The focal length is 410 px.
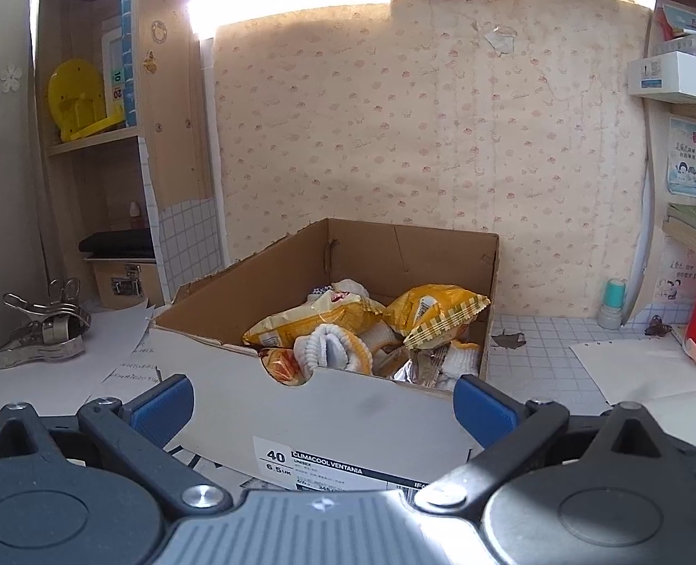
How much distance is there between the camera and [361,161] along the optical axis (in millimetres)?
487

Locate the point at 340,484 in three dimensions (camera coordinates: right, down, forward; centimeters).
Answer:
(-0.3, 13.3, 24.6)

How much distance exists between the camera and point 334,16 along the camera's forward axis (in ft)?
1.390

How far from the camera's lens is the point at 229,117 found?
501 millimetres

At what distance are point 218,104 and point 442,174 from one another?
308 millimetres

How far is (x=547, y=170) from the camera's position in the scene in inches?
17.26

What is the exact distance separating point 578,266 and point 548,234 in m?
0.065

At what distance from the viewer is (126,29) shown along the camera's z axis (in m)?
0.365

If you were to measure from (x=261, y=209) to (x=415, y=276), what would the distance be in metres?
0.225

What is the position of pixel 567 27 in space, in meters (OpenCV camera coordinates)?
(0.263, -0.295, 0.359)

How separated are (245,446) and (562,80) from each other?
494 millimetres

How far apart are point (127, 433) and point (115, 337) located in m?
0.463

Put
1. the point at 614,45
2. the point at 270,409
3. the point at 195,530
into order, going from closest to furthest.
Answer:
the point at 195,530 → the point at 270,409 → the point at 614,45

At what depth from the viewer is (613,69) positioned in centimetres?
36.5

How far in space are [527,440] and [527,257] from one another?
459 millimetres

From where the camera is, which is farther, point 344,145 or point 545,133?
point 344,145

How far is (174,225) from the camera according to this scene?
1.533ft

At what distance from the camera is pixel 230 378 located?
245 millimetres

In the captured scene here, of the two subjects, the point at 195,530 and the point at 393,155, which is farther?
the point at 393,155

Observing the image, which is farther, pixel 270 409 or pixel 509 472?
pixel 270 409

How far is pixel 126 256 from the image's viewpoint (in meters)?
0.507

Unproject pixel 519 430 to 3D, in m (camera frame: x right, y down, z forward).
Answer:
(0.039, 0.033, 0.082)

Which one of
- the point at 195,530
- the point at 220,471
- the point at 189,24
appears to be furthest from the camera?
the point at 189,24
